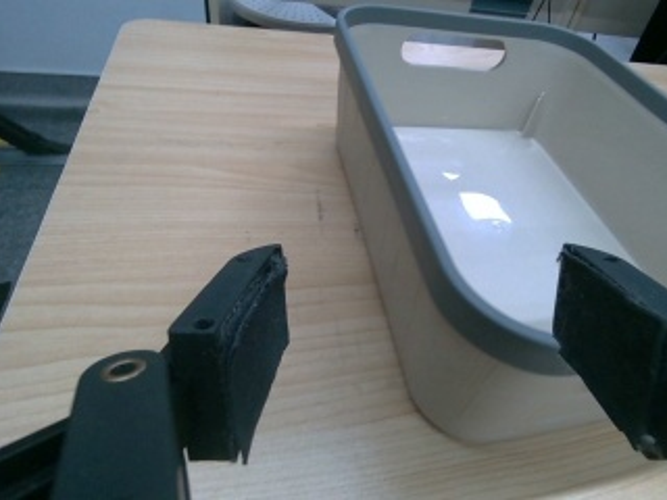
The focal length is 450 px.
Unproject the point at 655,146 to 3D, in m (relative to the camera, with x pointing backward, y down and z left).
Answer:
(-0.260, -0.064, -0.198)

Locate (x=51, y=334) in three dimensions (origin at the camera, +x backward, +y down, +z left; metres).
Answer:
(-0.209, 0.037, 0.122)

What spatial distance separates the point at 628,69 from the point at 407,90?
150mm

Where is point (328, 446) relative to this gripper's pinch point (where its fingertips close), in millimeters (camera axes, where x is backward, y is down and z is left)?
(-71, 72, 22)

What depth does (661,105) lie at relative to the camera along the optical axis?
256mm

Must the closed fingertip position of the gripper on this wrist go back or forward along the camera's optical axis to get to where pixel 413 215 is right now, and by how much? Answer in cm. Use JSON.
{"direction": "forward", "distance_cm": 4.7}

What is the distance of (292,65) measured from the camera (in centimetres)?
42.0

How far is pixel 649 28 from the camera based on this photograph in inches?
51.53

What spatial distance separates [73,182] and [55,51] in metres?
1.243

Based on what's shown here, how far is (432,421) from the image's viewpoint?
193mm

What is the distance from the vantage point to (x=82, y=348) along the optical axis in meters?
0.205

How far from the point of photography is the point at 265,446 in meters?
0.182

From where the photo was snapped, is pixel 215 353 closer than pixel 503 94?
Yes

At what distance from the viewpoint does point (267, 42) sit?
1.475 ft

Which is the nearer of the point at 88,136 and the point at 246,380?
the point at 246,380

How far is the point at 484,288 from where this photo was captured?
0.249m

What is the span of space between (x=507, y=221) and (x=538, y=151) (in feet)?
0.344

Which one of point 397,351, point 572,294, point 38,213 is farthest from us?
point 38,213

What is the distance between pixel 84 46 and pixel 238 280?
1455 millimetres

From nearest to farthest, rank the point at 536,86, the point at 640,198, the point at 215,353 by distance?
the point at 215,353 → the point at 640,198 → the point at 536,86

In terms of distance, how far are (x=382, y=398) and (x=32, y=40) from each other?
1434 mm

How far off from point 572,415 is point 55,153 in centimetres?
132.0

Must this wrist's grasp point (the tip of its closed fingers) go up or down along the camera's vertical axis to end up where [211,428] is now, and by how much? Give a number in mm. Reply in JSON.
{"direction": "down", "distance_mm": 20}

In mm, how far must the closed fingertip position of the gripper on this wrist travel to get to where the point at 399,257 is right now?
84

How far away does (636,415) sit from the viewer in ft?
0.226

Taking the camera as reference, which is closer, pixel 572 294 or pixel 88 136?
pixel 572 294

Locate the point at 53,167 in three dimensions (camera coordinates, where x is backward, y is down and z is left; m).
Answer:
(-1.155, -0.199, 0.673)
